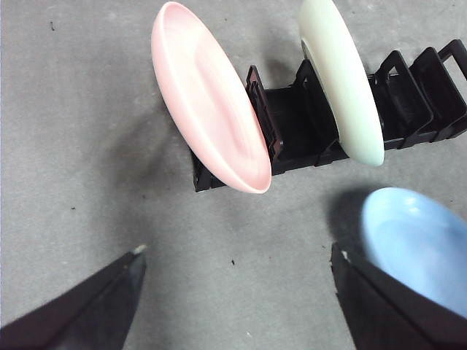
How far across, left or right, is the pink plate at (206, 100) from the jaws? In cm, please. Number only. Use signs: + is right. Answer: -3.2
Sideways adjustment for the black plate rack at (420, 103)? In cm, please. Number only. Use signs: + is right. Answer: 22.1
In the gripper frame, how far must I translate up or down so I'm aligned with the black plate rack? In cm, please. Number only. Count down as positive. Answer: -1.0
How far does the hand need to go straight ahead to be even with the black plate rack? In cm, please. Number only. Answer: 30.8
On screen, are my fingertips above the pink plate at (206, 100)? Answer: no
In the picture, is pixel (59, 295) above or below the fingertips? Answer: below
